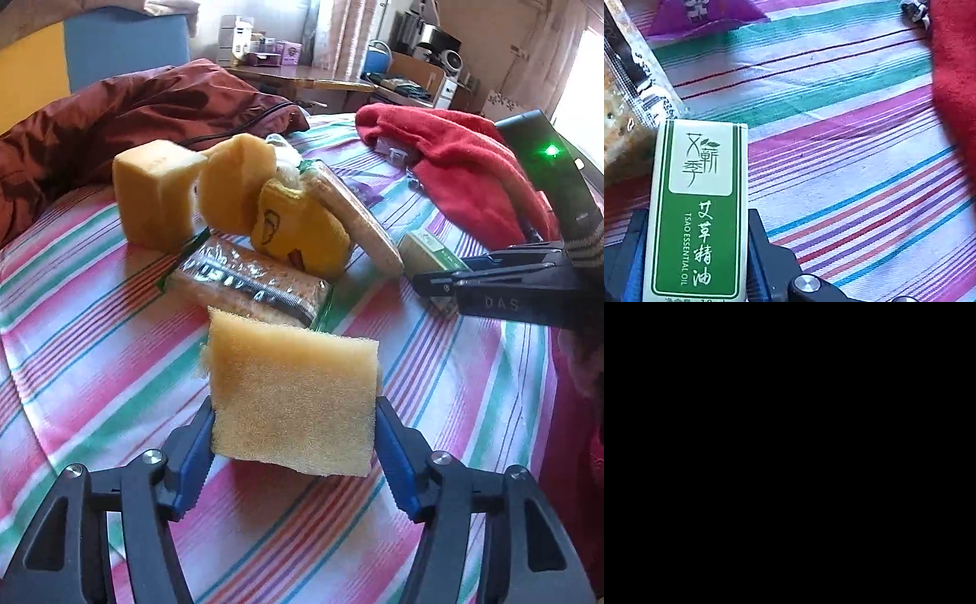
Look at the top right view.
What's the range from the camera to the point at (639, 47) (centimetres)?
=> 11.3 centimetres
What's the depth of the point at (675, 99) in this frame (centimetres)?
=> 12.6 centimetres
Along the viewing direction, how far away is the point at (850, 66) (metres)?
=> 0.181 metres
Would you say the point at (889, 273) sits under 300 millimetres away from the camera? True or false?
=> True
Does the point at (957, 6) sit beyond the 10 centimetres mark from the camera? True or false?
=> True
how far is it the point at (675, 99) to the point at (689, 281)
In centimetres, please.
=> 7.1 centimetres
